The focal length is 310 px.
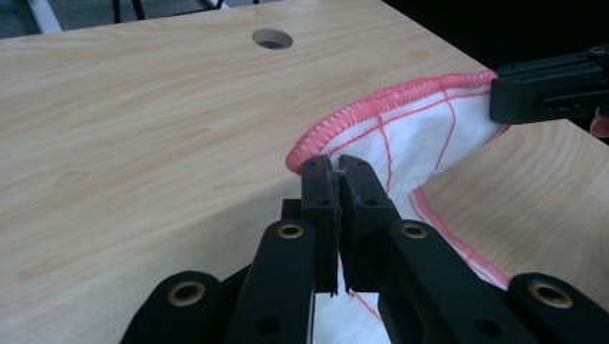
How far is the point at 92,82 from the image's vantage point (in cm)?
27.8

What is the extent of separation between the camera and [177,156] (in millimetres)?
242

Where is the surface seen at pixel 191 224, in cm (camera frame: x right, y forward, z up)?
(-7.6, 20.9, -3.5)

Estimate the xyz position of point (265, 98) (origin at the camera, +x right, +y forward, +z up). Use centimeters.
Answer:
(-3.9, 30.6, 7.3)

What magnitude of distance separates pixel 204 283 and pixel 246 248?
0.150m

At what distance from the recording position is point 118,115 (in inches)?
10.17

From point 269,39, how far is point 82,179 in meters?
0.282

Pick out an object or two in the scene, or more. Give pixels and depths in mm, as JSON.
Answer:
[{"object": "cloth", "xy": [410, 135], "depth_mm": 128}]

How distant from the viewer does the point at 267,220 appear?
0.221 meters

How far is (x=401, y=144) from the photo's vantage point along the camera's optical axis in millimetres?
126

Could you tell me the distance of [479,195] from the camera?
274 millimetres

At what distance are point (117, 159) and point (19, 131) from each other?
0.253 ft

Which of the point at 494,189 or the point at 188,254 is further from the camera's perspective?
the point at 494,189

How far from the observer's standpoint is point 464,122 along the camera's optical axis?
14.8 centimetres

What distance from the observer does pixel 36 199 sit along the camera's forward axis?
0.201 meters

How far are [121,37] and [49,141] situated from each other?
154mm

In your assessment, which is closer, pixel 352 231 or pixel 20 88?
pixel 352 231

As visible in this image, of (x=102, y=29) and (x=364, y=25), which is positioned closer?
(x=102, y=29)
